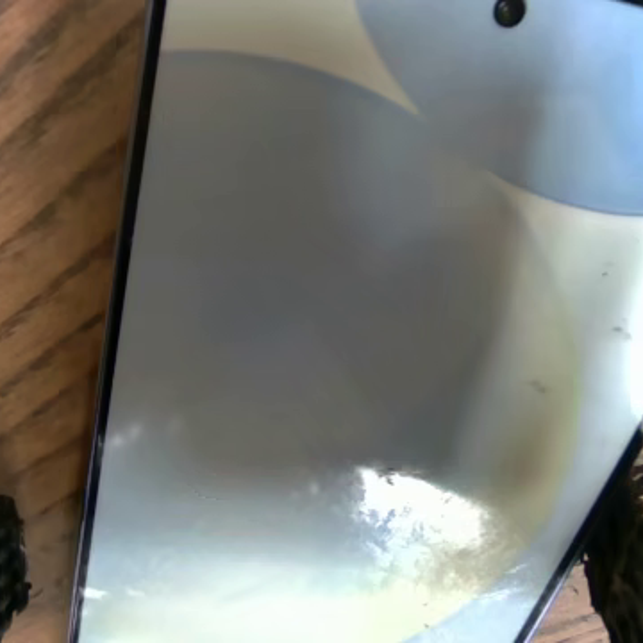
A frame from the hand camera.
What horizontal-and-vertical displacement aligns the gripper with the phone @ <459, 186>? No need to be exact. Right by 22 millimetres, up by 56 millimetres.
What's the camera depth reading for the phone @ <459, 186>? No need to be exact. 72 millimetres.
